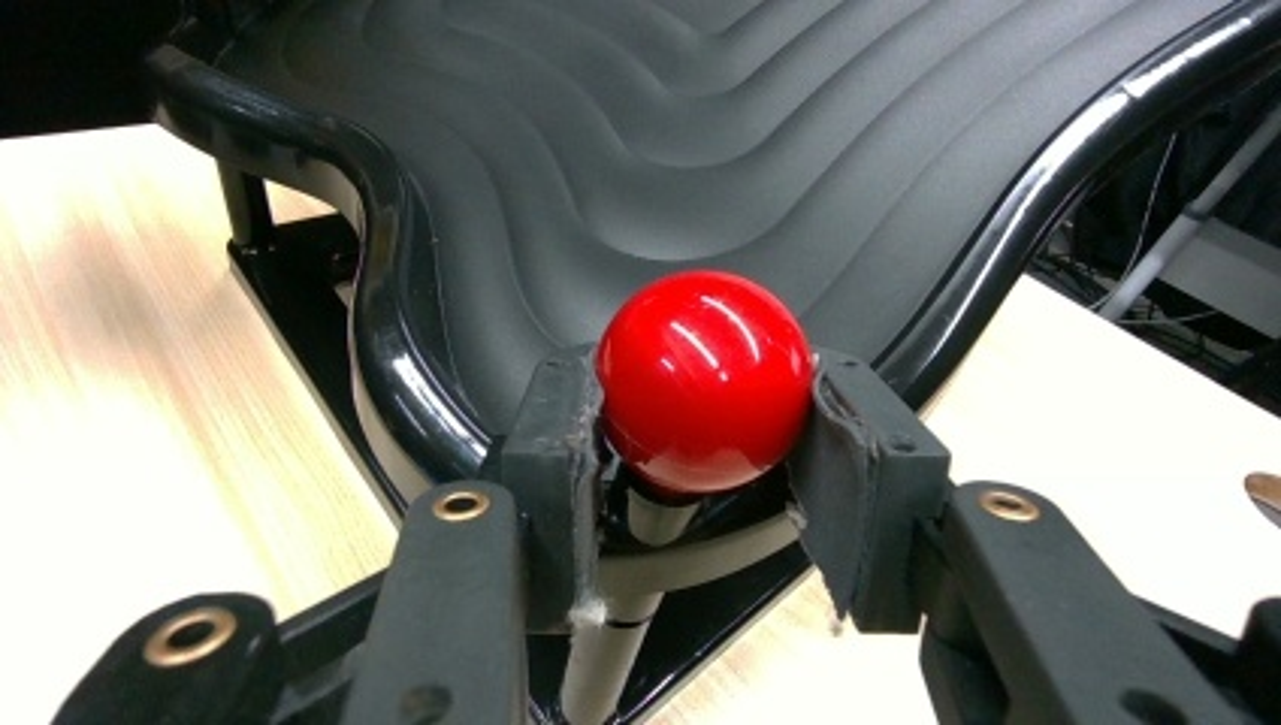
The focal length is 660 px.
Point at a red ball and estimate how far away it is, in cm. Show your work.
Location: (705, 364)
Edge pixels: (689, 272), (722, 487)
Span in pixels = sqrt((722 - 689)^2 + (487 - 272)^2) = 218 px
True span ≈ 3.0 cm
Depth = focal length * true span / span in pixels = 660 * 3.0 / 218 = 9.1 cm
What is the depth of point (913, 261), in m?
0.14
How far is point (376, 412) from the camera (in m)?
0.12
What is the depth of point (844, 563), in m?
0.08
